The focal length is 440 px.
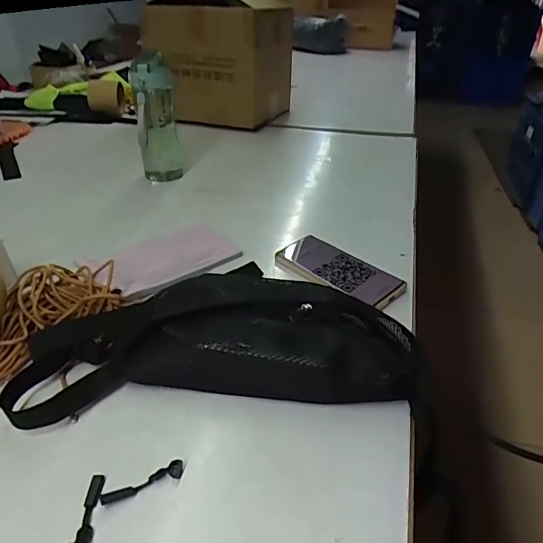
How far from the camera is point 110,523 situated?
31.6cm

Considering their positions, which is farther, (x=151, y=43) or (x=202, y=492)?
(x=151, y=43)

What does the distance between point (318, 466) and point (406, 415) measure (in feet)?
0.309

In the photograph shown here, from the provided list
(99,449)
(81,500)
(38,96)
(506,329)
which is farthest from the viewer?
(506,329)

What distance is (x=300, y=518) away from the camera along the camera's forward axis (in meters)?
0.326

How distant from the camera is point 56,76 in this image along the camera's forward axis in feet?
3.907

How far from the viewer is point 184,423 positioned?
38.7 cm

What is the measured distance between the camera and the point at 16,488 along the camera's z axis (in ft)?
1.108

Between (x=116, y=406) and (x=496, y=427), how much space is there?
1.789m

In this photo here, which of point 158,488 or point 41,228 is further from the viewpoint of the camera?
point 41,228

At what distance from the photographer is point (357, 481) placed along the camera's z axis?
35.0 centimetres

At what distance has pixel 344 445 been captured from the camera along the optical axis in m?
0.375

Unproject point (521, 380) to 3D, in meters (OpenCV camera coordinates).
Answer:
(1.008, 0.437, 1.766)

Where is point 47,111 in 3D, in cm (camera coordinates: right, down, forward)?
(-56.6, -40.5, 111.1)

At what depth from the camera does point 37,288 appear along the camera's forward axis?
48.4 centimetres

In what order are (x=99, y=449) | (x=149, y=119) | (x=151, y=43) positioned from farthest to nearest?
(x=151, y=43), (x=149, y=119), (x=99, y=449)

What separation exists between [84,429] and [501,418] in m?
1.826

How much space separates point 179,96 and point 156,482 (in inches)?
37.21

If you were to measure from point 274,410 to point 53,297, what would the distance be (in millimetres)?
277

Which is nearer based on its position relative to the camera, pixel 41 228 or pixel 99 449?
pixel 99 449

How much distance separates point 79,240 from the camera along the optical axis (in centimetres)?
76.9

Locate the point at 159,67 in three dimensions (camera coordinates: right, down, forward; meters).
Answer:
(-0.181, -0.329, 0.707)

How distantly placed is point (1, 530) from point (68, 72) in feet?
3.934
